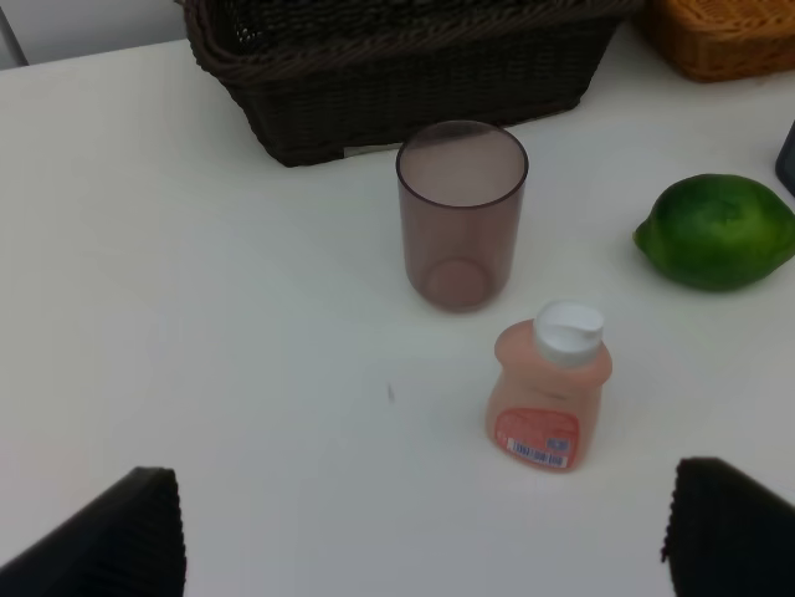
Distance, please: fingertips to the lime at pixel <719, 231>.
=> 35.1 centimetres.
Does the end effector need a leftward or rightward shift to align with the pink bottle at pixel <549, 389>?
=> Right.
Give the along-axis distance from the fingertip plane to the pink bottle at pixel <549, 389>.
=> 18.7 centimetres.
